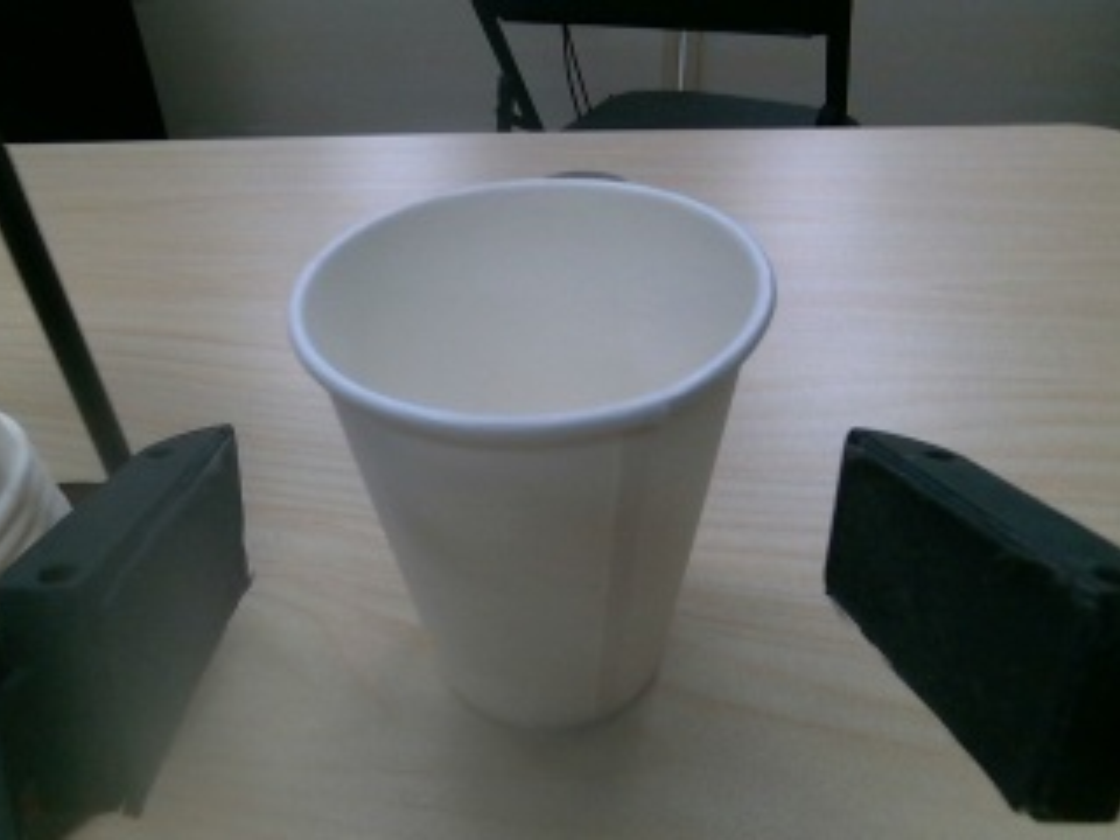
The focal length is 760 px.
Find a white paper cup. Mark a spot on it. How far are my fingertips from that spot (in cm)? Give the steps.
Where the fingertips would meet: at (527, 477), depth ≈ 11.2 cm
White paper cup: at (526, 323), depth ≈ 15.3 cm
Forward = object depth − fingertip depth = 15.3 − 11.2 = 4.1 cm
Right of the fingertips ≈ 0.3 cm
Down from the fingertips ≈ -2.8 cm
Total distance = √(forward² + right² + down²) = √(4.1² + 0.3² + (-2.8)²) = 5.0 cm
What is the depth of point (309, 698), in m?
0.166
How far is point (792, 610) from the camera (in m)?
0.171
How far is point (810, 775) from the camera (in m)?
0.138
